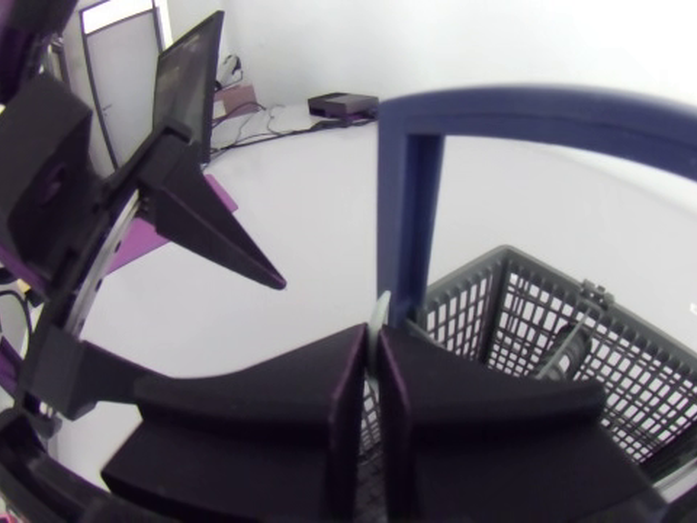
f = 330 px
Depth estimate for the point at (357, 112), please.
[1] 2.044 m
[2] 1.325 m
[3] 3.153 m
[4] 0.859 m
[4]

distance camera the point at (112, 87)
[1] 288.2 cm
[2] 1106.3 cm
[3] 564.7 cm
[1]

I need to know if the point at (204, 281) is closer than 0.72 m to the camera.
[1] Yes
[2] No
[1]

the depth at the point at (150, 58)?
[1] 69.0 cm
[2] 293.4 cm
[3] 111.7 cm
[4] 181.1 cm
[2]

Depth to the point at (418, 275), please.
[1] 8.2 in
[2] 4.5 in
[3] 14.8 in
[2]

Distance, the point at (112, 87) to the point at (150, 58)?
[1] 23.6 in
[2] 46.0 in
[1]

